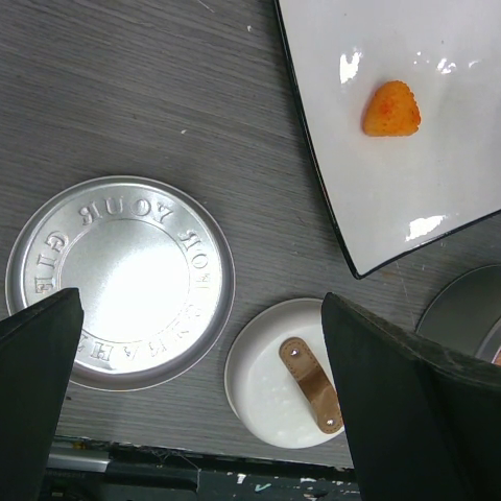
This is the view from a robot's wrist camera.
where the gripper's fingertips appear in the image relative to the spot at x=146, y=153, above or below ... below
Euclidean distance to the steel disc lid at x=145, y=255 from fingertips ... 11.8 cm
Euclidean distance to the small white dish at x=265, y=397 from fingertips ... 15.2 cm
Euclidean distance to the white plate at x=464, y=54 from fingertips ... 25.3 cm
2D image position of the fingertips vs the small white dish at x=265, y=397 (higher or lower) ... higher
